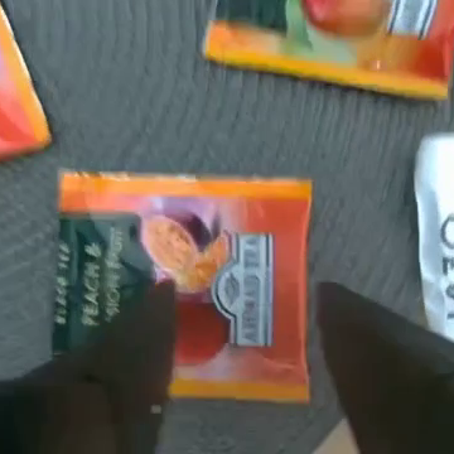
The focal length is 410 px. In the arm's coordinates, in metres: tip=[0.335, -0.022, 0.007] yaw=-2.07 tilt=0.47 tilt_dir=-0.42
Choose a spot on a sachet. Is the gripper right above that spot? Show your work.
Sachet: at (184, 284)
Where the gripper would land: (250, 297)
Error right in the picture: about -0.019 m
Error up in the picture: about 0.003 m
Picture right, in the arm's axes = (cos(yaw), sin(yaw)) = (cos(-2.07), sin(-2.07)) = (-0.479, -0.878)
Picture up, in the arm's axes = (-sin(yaw), cos(yaw)) = (0.878, -0.479)
Move = error right * picture right + error up * picture up = -0.019 * (-0.479, -0.878) + 0.003 * (0.878, -0.479) = (0.012, 0.015) m
New position = tip + move = (0.335, -0.022) + (0.012, 0.015) = (0.347, -0.007) m
Distance to move = sqrt(0.012^2 + 0.015^2) = 0.019 m
Lined up (within 0.02 m)? 0.019 < 0.02, so yes
